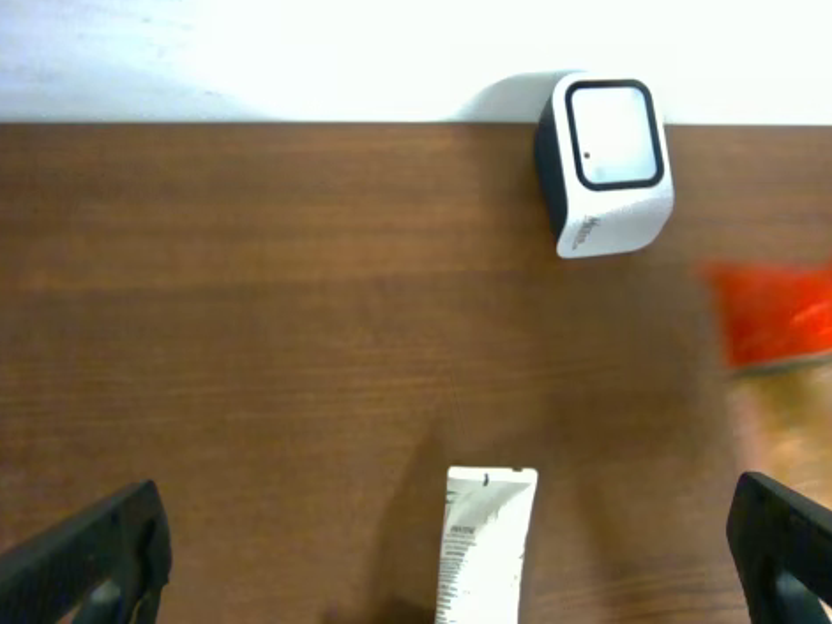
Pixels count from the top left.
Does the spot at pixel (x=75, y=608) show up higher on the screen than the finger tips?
no
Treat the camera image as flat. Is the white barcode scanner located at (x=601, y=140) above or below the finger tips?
above
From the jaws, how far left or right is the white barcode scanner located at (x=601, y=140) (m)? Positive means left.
-0.11
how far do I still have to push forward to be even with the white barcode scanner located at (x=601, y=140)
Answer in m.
0.39
